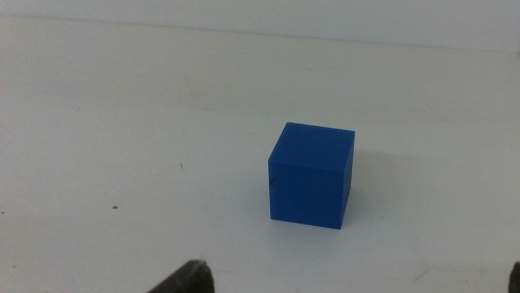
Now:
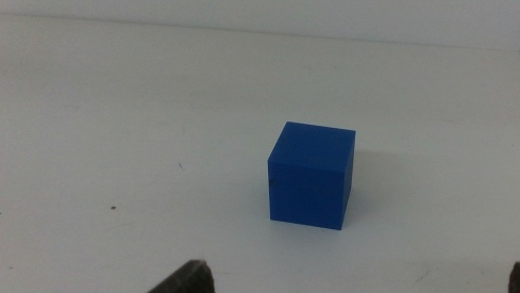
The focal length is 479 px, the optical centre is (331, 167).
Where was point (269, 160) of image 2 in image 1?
[269, 160]
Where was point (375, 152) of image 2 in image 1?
[375, 153]
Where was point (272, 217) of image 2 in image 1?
[273, 217]
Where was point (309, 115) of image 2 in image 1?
[309, 116]
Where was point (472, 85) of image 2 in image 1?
[471, 87]
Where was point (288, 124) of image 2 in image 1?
[288, 124]
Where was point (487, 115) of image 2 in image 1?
[486, 116]
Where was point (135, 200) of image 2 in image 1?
[136, 200]
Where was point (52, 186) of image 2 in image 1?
[53, 186]
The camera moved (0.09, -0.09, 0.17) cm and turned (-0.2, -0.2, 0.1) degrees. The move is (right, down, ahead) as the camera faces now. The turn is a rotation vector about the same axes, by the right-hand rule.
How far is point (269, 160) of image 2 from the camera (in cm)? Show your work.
Match in image 1: (269, 160)
Lens distortion: small
Corrected for the turn = (269, 160) rotated by (0.2, 0.2, -0.1) degrees = (271, 158)
Disparity in x = 271 - 269 = 2 px, too small to triangulate
Estimated depth ≈ 30.0 cm
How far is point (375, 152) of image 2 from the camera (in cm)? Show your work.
Match in image 1: (375, 153)
Lens distortion: small
Corrected for the turn = (375, 153) rotated by (0.2, 0.2, -0.1) degrees = (377, 151)
Disparity in x = 377 - 375 = 2 px, too small to triangulate
Estimated depth ≈ 40.4 cm
